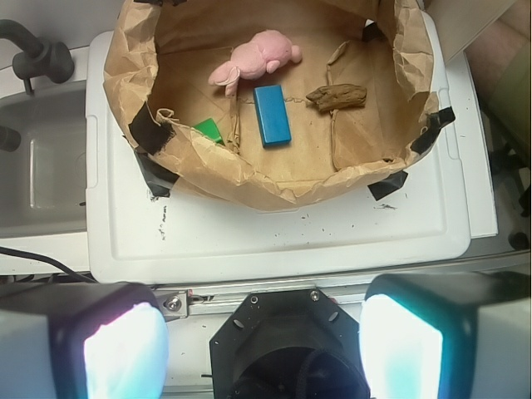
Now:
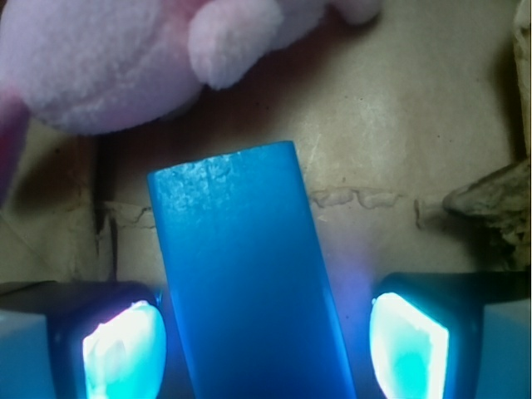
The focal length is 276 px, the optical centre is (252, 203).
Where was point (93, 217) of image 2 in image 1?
[236, 99]
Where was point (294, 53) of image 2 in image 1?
[282, 68]
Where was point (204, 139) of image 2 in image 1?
[260, 85]
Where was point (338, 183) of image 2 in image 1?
[289, 96]
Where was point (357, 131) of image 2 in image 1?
[294, 86]
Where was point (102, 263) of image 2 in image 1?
[237, 109]
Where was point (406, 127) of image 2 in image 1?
[305, 86]
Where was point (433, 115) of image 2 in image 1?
[311, 84]
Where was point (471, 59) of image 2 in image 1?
[322, 71]
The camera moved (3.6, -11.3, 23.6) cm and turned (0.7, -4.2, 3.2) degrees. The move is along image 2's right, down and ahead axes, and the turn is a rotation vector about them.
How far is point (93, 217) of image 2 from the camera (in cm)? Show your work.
Same point in image 1: (236, 99)
Lens distortion: small
Without the rotation = (236, 99) rotated by (-0.7, 4.2, -3.2) degrees = (251, 104)
Parallax in x = 251 - 93 = 158 px
Pixels from centre = 251 - 252 = -1 px
Depth = (focal length * move right - pixels from centre * move ahead) / parallax = (276 * 3.6 - (-1) * 23.6) / 158 = (993.6 - (-23.6)) / 158 = 1017.2 / 158 = 6.4 cm
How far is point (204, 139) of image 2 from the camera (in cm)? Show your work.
Same point in image 1: (260, 85)
Lens distortion: small
Without the rotation = (260, 85) rotated by (-0.7, 4.2, -3.2) degrees = (274, 88)
Parallax in x = 274 - 204 = 70 px
Pixels from centre = 274 - 252 = 22 px
Depth = (focal length * move right - pixels from centre * move ahead) / parallax = (276 * 3.6 - 22 * 23.6) / 70 = (993.6 - 519.2) / 70 = 474.4 / 70 = 6.8 cm
